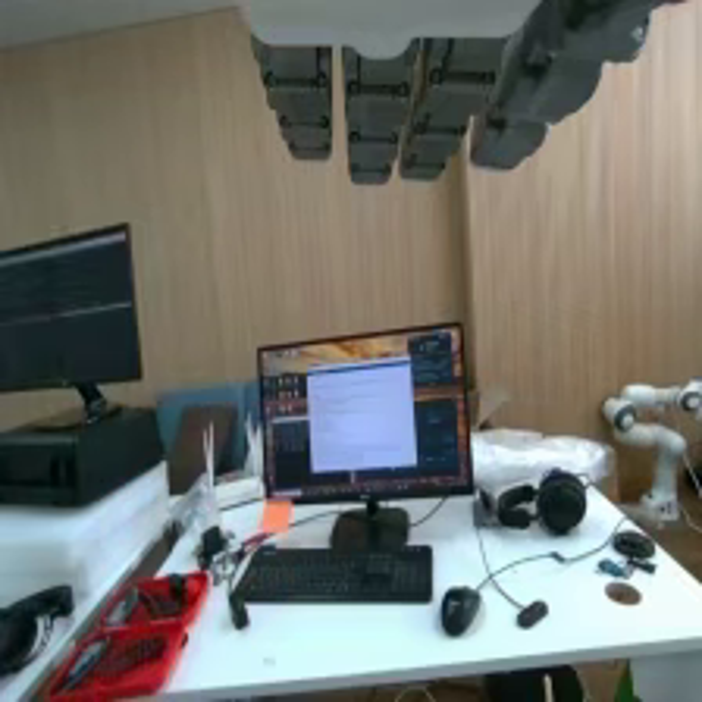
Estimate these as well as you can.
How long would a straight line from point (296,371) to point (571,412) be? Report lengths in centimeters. about 202.2cm
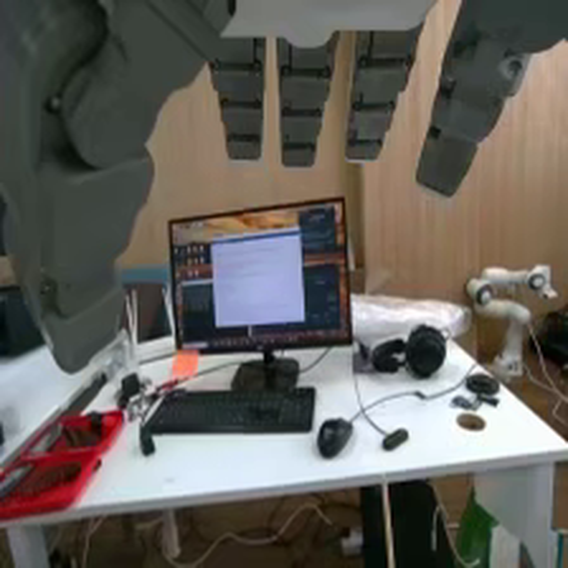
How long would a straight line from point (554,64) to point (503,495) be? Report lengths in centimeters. about 263.0cm
